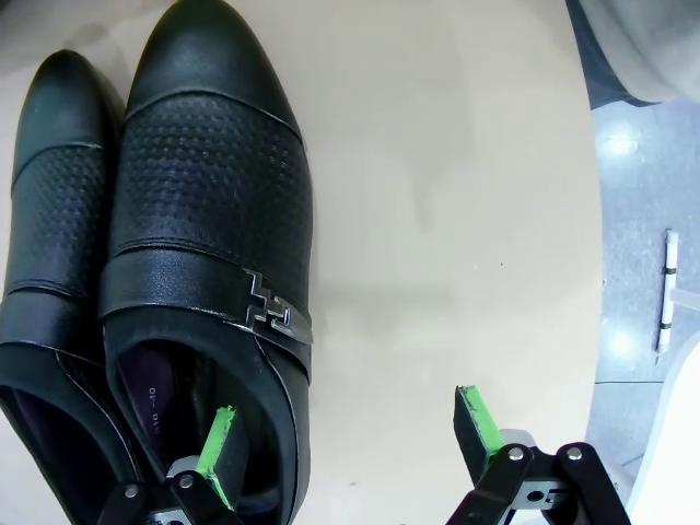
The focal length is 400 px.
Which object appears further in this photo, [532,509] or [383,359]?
[383,359]

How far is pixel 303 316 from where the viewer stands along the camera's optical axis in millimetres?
167

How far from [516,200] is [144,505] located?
0.227 metres

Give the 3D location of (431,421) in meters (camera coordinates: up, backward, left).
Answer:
(-0.094, -0.237, -0.053)

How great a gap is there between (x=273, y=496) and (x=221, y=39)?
0.206 metres

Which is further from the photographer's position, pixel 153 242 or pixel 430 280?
pixel 430 280

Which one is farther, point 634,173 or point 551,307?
point 634,173

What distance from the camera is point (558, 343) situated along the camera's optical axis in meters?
0.234

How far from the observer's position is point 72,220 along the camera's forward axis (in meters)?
0.145

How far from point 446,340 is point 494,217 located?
78mm

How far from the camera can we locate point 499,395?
0.237 m

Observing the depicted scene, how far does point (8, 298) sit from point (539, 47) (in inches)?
12.41

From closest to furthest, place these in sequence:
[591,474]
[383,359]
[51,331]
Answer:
[591,474], [51,331], [383,359]

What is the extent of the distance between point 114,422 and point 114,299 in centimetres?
5.7

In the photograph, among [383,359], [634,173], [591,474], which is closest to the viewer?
[591,474]

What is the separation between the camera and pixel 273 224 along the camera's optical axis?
0.527 feet

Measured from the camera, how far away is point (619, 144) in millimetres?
1100

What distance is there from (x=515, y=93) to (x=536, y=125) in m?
0.023

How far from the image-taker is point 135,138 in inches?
5.91

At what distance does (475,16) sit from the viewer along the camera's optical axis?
19.5cm

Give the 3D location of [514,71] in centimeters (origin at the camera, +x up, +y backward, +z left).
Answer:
(12.1, -20.2, -10.0)

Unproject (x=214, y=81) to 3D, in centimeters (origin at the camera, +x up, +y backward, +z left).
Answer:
(8.4, -15.4, 5.8)

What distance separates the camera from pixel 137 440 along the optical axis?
14.4cm
